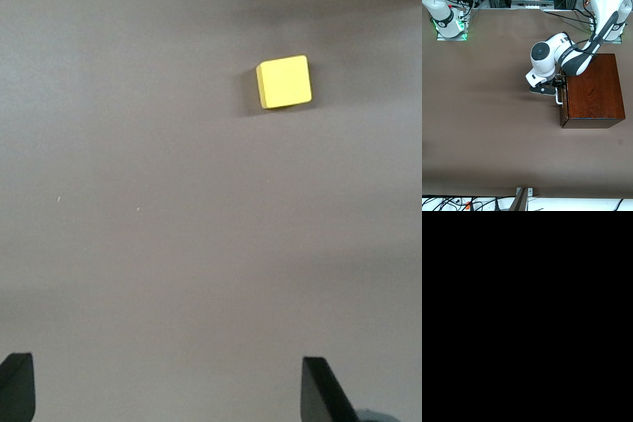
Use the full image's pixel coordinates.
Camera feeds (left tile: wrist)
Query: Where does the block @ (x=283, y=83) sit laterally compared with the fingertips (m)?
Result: Roughly 0.102 m right.
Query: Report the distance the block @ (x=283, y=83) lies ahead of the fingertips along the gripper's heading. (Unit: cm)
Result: Something like 34.8 cm.
